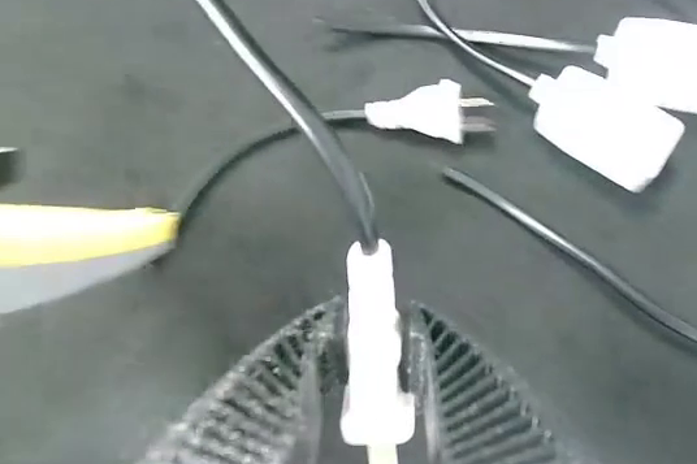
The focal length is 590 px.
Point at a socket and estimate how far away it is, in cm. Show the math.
Position in the image: (605, 133)
Edge pixels: (535, 83), (666, 162)
Span in the image = √((666 − 535)² + (162 − 83)²) = 153 px
Real span ≈ 6.5 cm
Depth = focal length × real span ÷ span in the image = 590 × 6.5 ÷ 153 = 25.1 cm
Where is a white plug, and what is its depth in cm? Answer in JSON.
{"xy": [373, 355], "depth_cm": 12.4}
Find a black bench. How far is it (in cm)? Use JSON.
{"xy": [118, 69], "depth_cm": 29.4}
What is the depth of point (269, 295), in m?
0.255
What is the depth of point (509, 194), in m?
0.257
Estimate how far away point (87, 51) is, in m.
0.299
